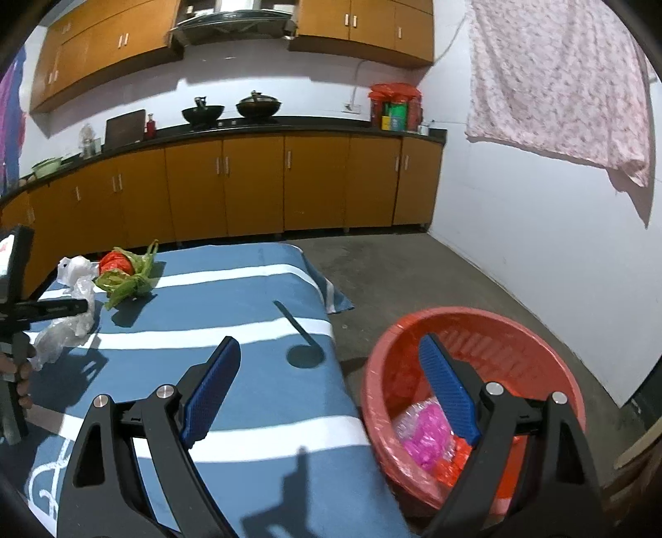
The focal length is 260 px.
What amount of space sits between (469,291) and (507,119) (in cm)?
105.0

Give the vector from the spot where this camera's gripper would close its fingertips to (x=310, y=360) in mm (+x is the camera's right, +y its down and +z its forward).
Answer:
(-21, 52, 109)

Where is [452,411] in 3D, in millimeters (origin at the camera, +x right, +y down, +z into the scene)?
(42, 49, 71)

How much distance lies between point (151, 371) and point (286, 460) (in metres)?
0.167

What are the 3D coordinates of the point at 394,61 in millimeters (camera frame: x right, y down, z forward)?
(545, -1786, 1599)

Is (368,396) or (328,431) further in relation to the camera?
(368,396)

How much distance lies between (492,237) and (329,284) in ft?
4.138

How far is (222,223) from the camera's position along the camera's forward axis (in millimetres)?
1541

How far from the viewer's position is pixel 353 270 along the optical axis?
1433 mm

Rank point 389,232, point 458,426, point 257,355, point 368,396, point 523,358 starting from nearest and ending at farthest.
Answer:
point 458,426 < point 368,396 < point 257,355 < point 523,358 < point 389,232

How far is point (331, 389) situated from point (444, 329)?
0.200 meters

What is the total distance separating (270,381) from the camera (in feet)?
0.703

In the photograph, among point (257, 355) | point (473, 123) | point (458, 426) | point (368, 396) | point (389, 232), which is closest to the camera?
point (458, 426)

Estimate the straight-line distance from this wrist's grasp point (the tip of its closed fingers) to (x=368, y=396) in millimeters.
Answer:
114

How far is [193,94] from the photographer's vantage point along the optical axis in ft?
4.735

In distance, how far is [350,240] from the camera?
1794 millimetres

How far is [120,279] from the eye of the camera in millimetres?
262

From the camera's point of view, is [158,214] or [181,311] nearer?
[181,311]

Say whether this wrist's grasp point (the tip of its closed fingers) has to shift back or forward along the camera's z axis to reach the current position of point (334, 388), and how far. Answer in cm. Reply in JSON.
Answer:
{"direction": "forward", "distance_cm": 8.4}

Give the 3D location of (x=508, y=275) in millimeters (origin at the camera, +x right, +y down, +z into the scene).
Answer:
(1056, 30, 1256)

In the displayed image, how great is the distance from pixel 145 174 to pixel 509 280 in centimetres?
232.5

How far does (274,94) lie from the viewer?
1650 millimetres

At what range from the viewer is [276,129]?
1.339m

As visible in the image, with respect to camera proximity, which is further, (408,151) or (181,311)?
(408,151)

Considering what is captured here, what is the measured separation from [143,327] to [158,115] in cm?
211.4

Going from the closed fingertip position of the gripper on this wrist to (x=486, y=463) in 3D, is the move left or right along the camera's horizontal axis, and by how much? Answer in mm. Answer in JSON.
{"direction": "right", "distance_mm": 36}

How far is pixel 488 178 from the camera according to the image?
4.287 ft
